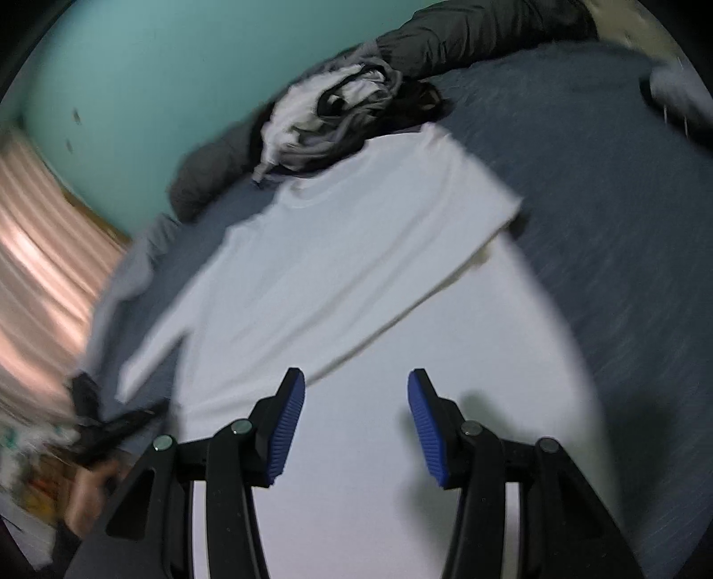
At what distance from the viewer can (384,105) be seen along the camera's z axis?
44.3 centimetres

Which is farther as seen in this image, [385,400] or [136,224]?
[136,224]

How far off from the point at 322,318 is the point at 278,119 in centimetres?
55.1

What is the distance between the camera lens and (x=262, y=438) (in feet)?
0.242

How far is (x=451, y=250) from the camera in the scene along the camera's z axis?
8.20 inches

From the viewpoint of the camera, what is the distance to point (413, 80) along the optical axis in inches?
21.23

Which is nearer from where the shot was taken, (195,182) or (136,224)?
(195,182)

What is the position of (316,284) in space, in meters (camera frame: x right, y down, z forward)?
(-0.042, -0.023, 0.277)

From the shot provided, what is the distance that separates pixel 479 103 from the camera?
0.338 metres

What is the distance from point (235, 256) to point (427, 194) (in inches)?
13.25

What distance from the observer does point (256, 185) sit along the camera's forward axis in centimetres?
67.7

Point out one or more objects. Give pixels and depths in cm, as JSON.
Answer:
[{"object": "white long-sleeved shirt", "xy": [339, 250], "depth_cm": 28.7}]

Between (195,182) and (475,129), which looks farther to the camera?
(195,182)

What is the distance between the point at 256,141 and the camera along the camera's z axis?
0.701 meters

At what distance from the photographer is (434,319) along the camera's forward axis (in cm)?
18.6

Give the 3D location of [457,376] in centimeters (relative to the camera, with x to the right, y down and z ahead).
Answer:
(6.0, 4.2, 15.5)

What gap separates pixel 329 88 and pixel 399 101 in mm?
155

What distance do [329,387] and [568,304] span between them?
17.9 centimetres
